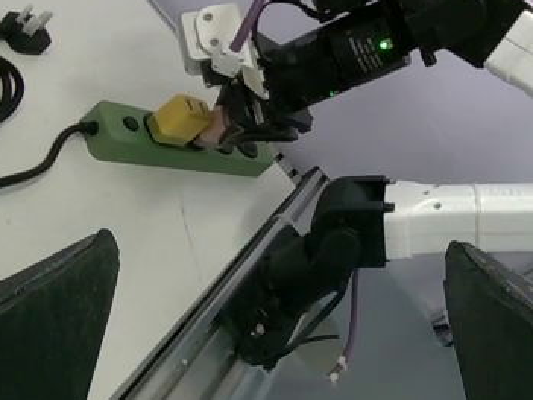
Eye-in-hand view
- Given the location of the yellow plug at (x=181, y=116), what camera-frame translation (left/right, up/down, forward/back) would bring the green socket block at (x=125, y=142) to it? (in centimetres)
- Right 4.6 cm, up 2.4 cm, forward 1.3 cm
- Is the yellow plug less wide than 3 cm?
- No
